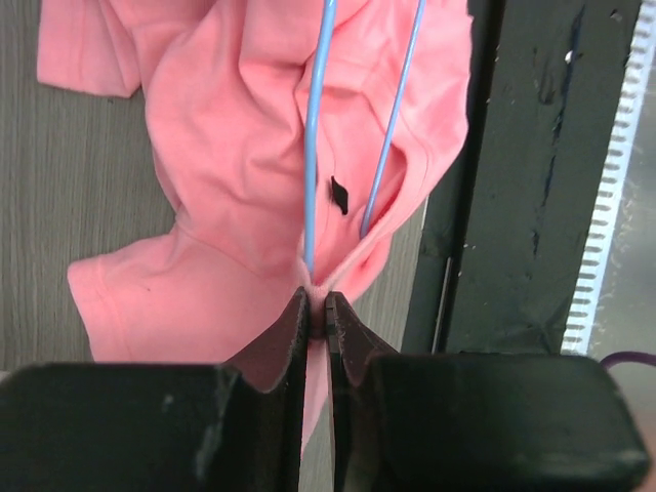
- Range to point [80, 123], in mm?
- Maybe 255mm.
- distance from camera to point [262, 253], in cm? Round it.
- 28cm from the camera.
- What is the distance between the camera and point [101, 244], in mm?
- Maybe 269mm.
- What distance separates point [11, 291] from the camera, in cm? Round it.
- It's roughly 26cm from the lens.
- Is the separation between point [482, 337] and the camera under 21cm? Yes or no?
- no
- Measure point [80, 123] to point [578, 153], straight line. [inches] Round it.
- The distance is about 14in.
